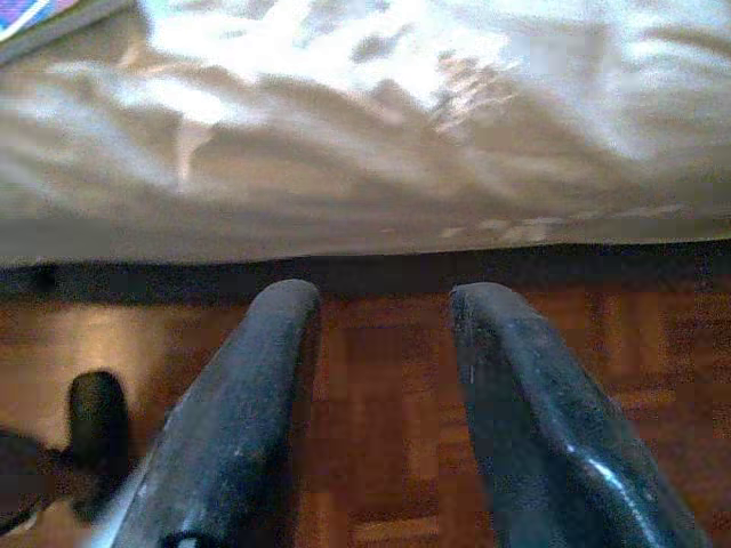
Would you say the spot at 454,82 lies more than 200 mm from where the camera is? yes
Tell me how far into the scene the spot at 615,145 sits, measured from the camera. Answer in mm. 279 mm
Quick one: depth of the spot at 515,46, in mm? 260 mm
How much is the distance from the spot at 247,17 to the spot at 525,88, in mm? 162 mm
Camera-to-spot at 201,113 range, in mm? 245 mm
Quick one: depth of the spot at 247,17, in mm? 247 mm
The spot at 525,88 — depth, in mm? 263 mm
